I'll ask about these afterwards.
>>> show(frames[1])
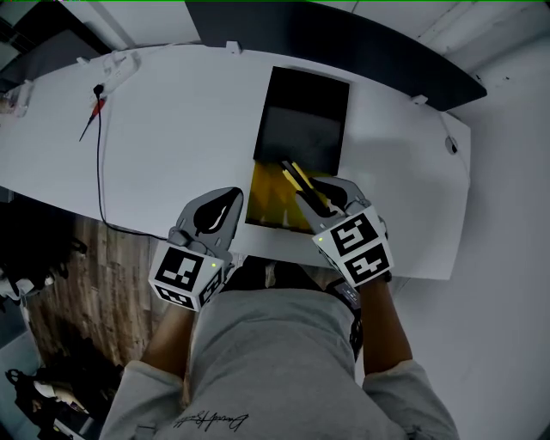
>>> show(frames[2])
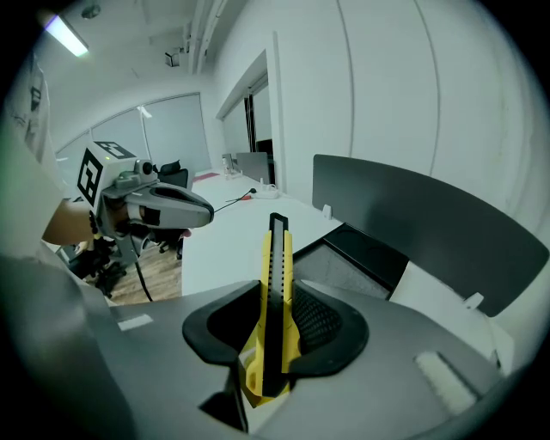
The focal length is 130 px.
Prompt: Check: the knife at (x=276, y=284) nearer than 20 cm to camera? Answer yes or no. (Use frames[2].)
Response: Yes

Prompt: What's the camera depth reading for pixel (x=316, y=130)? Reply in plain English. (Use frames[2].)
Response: 54.9 cm or so.

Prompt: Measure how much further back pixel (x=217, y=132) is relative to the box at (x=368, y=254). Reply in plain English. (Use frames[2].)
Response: Pixel (x=217, y=132) is 201.7 cm farther back.

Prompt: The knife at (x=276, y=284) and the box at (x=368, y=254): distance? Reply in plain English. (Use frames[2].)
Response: Close to 25.9 cm.

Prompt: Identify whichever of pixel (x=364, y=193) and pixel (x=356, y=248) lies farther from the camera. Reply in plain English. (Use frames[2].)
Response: Probably pixel (x=364, y=193).

